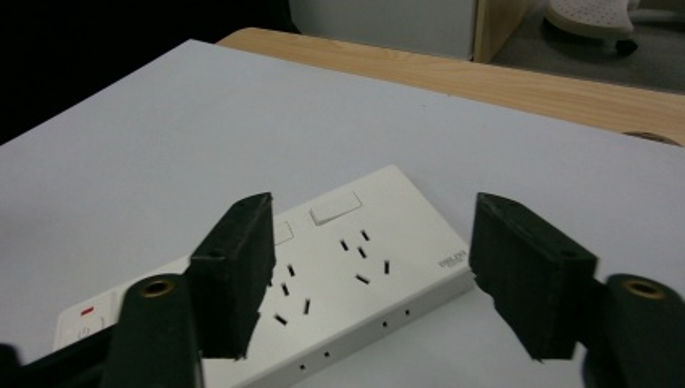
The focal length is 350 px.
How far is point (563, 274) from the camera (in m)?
0.07
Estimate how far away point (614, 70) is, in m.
1.31
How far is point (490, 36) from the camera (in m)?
1.36
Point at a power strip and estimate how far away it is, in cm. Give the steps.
Location: (372, 261)
Opposite edges: (284, 214), (354, 349)
Apparent span = √((354 - 284)² + (349 - 214)²) = 152 px
Real span ≈ 8.5 cm
Distance from the camera = focal length · real span / apparent span = 350 · 8.5 / 152 = 19.6 cm
